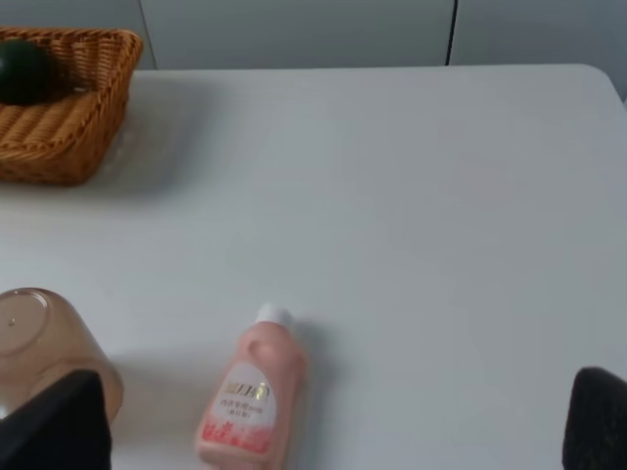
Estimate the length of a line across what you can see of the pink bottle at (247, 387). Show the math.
Physical span ≈ 4.6 cm
Edge pixels: (221, 381), (295, 399)
Span in pixels = sqrt((295 - 221)^2 + (399 - 381)^2) = 76 px
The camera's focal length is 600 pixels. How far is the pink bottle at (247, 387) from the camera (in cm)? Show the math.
Distance = focal length * physical span / span in pixels = 600 * 4.6 / 76 = 36.3 cm
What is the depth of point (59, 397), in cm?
10.3
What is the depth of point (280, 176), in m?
0.55
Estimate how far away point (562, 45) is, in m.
0.74
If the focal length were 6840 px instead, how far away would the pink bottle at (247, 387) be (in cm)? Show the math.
Distance = focal length * physical span / span in pixels = 6840 * 4.6 / 76 = 414.0 cm
